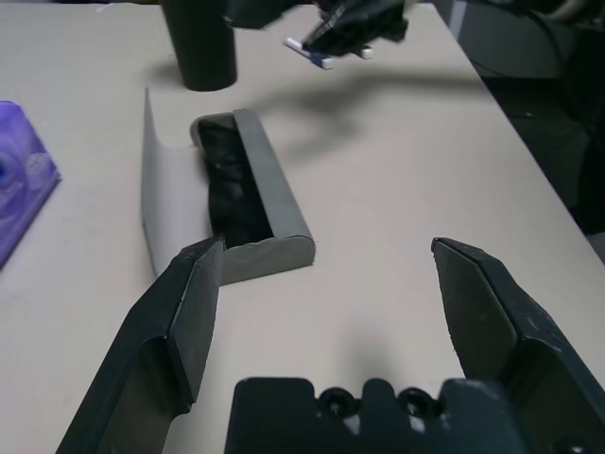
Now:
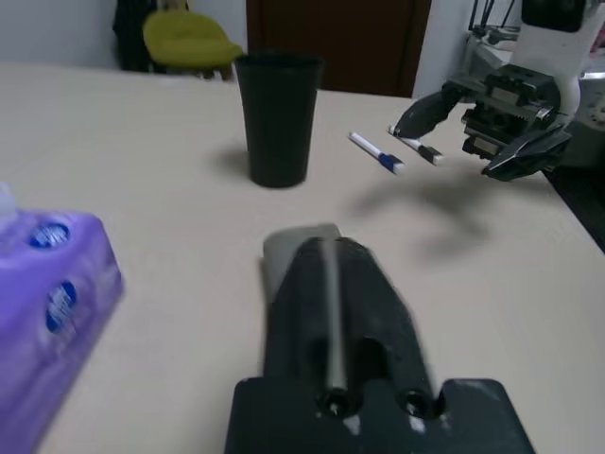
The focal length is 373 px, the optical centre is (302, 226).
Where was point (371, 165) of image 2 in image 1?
[304, 66]
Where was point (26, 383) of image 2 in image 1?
out of view
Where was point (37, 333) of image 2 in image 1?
out of view
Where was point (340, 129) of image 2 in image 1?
[277, 37]
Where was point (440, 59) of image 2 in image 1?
out of view
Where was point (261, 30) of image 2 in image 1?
out of view
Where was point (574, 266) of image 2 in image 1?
[477, 128]
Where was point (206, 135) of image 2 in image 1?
[141, 53]
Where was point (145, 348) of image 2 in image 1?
[80, 218]
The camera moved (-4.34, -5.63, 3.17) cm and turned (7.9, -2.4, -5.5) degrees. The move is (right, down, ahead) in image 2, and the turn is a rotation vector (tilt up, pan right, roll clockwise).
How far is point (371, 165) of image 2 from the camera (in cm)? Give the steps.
In image 1: (304, 66)
Lens distortion: small
Corrected for the turn = (304, 66) rotated by (-7.9, 2.4, 5.5) degrees = (331, 125)
Shift in x = 331 - 371 = -40 px
Pixels from centre = 331 - 302 = 29 px
Depth = (focal length * move right - pixels from centre * move ahead) / shift = (373 * (-4.34) - 29 * 3.17) / (-40) = (-1618.82 - 91.93) / (-40) = -1710.75 / (-40) = 42.8 cm
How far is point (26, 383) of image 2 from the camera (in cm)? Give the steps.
In image 1: out of view, so can't triangulate
Depth: about 16.0 cm
